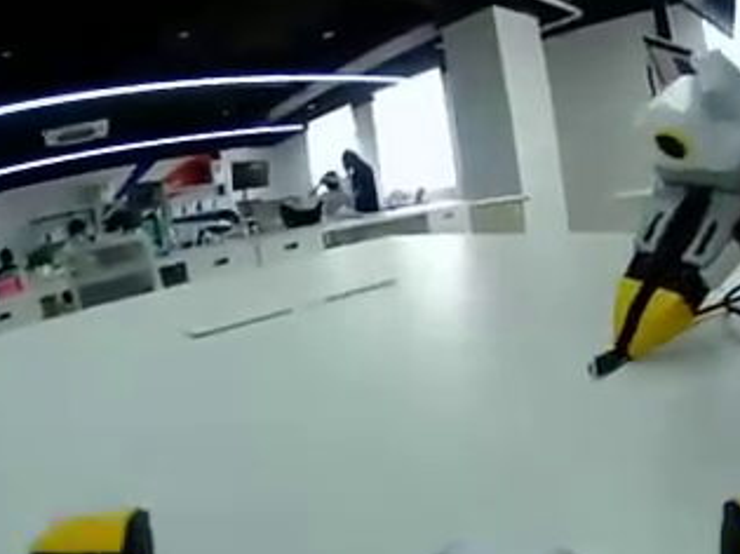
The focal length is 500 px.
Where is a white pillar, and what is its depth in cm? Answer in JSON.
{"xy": [501, 111], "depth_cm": 442.9}
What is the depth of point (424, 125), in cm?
579.4
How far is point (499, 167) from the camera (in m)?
4.62
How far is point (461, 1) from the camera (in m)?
4.16
